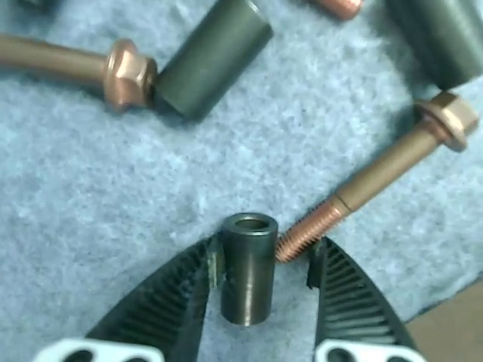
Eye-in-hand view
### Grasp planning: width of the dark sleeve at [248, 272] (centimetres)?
The dark sleeve at [248, 272]: about 1.6 centimetres.

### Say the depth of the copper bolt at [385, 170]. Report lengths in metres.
Roughly 0.109 metres.

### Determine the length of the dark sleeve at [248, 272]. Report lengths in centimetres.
Approximately 3.7 centimetres.

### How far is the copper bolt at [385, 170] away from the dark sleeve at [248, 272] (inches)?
Straight line: 2.1 inches.

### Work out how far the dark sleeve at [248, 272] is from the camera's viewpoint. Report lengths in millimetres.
It's roughly 107 millimetres from the lens.

